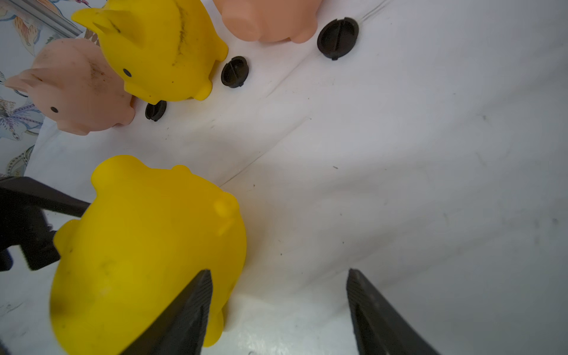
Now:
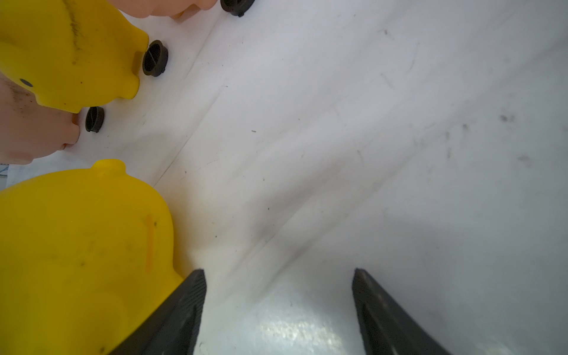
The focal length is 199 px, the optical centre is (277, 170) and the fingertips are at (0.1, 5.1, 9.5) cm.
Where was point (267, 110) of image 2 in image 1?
[351, 152]
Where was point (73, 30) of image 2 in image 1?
[180, 37]
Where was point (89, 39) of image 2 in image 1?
[190, 46]
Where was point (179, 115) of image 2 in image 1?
[253, 130]
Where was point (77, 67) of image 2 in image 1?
[174, 68]
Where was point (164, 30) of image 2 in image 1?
[248, 49]
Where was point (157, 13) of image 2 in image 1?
[260, 40]
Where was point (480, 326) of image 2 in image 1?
out of view
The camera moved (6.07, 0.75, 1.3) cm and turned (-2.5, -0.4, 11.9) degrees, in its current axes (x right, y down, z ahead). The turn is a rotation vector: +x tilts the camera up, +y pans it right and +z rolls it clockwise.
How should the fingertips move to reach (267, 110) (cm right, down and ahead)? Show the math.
In image 1: (351, 152)
Lens distortion: small
With the camera's turn undone = (351, 152) rotated by (2.5, 0.4, -11.9) degrees = (347, 128)
Disparity in x = 347 - 267 = 80 px
Pixels from centre = 347 - 277 = 70 px
Depth = (focal length * move right - pixels from centre * move ahead) / disparity = (199 * 6.07 - 70 * 1.3) / 80 = (1207.93 - 91) / 80 = 1116.93 / 80 = 14.0 cm
Right of the camera ≈ -0.7 cm
Down from the camera ≈ -3.9 cm
Offset = (right, down, depth) - fingertips = (-0.7, -3.9, 14.0) - (0.1, 5.1, 9.5) = (-0.8, -9.0, 4.5) cm
Between the fingers? no
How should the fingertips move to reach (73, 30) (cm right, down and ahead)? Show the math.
In image 1: (180, 37)
Lens distortion: small
With the camera's turn undone = (180, 37) rotated by (2.5, 0.4, -11.9) degrees = (152, 48)
Disparity in x = 152 - 73 = 79 px
Pixels from centre = 152 - 277 = -125 px
Depth = (focal length * move right - pixels from centre * move ahead) / disparity = (199 * 6.07 - (-125) * 1.3) / 79 = (1207.93 - (-162.5)) / 79 = 1370.43 / 79 = 17.3 cm
Right of the camera ≈ -17.8 cm
Down from the camera ≈ -11.4 cm
Offset = (right, down, depth) - fingertips = (-17.8, -11.4, 17.3) - (0.1, 5.1, 9.5) = (-17.9, -16.5, 7.8) cm
Between the fingers? no
